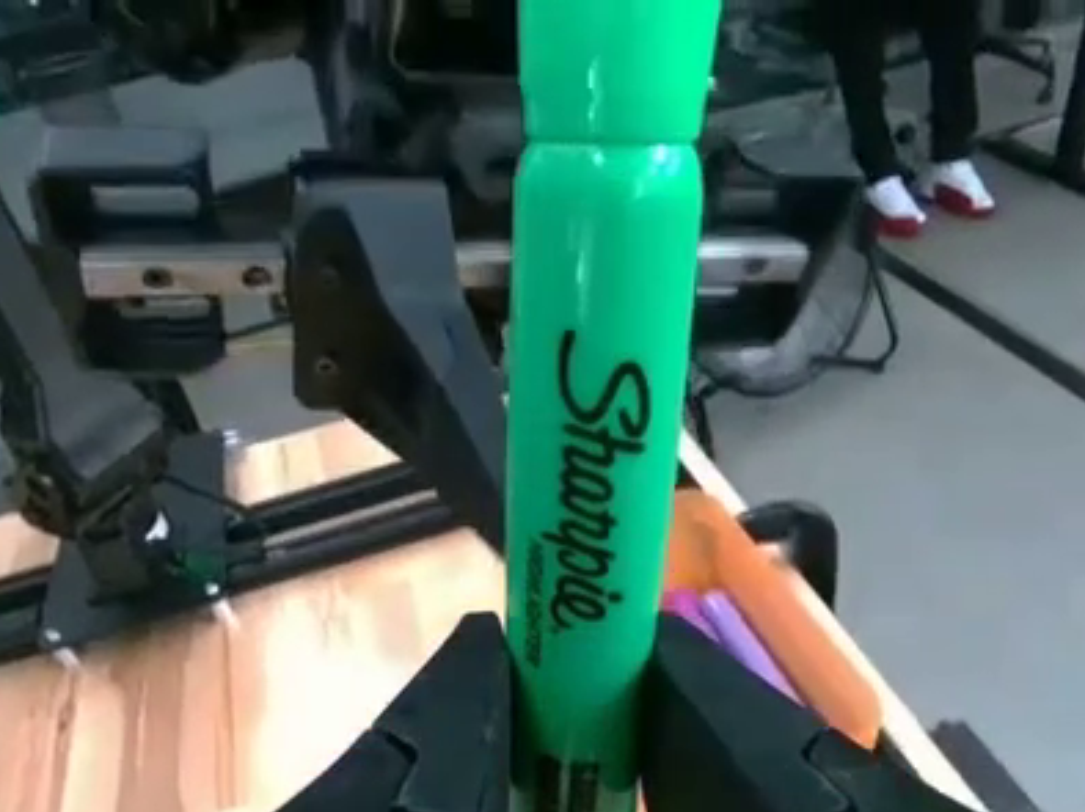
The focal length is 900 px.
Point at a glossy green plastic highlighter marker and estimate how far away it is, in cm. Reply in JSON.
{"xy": [593, 562], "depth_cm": 8.4}
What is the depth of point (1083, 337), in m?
2.069
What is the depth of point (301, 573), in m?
0.624
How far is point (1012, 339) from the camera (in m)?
2.109
